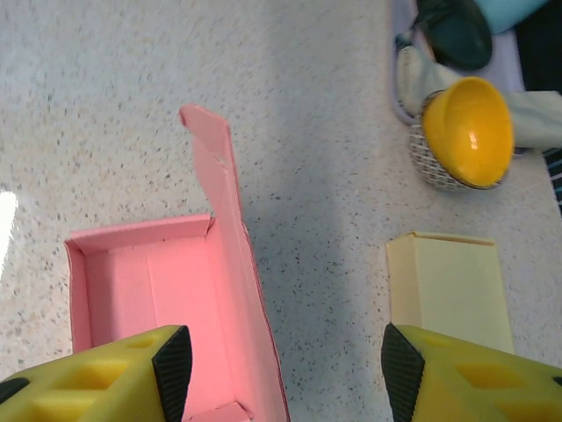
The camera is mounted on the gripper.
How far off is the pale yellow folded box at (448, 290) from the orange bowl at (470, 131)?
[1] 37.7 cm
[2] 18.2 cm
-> [2]
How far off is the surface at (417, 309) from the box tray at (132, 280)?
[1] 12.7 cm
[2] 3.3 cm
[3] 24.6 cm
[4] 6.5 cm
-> [3]
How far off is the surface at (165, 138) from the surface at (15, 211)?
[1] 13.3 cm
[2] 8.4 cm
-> [1]
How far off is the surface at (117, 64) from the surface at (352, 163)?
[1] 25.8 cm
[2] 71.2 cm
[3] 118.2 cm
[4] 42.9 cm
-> [1]
